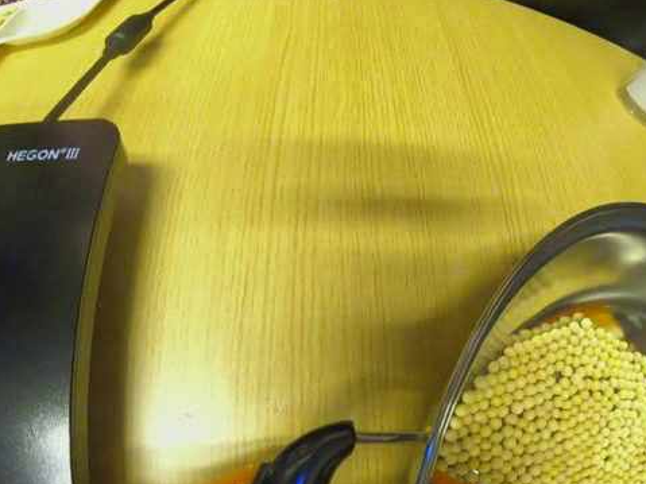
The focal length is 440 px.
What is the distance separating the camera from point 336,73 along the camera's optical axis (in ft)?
0.83

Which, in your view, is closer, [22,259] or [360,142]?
[22,259]

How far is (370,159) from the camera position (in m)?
0.23

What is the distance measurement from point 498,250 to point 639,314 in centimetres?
9.6

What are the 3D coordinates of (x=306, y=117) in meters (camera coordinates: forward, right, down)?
(0.233, -0.009, -0.079)

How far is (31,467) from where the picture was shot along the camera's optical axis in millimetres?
98

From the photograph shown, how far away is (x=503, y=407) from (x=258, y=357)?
11.5cm

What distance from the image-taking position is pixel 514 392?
0.18 meters

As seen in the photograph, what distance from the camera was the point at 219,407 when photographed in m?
0.16

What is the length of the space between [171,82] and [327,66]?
95mm

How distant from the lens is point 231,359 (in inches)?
6.75

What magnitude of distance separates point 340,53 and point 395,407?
24.4 cm

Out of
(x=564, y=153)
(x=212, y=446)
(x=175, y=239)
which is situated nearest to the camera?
(x=212, y=446)

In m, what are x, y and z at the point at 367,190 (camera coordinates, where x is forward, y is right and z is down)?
(0.219, 0.022, -0.030)

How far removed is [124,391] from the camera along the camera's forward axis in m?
0.16

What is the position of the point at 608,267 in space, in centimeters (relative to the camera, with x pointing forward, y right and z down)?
(18.0, 14.1, 1.0)

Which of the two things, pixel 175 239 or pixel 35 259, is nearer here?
pixel 35 259

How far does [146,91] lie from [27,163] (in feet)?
0.35

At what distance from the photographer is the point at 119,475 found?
14.0 cm

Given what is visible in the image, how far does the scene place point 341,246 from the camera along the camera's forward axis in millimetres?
203

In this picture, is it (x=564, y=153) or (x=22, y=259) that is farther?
(x=564, y=153)

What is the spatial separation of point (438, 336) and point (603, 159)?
0.708 ft

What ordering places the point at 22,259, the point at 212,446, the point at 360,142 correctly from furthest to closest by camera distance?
the point at 360,142, the point at 212,446, the point at 22,259
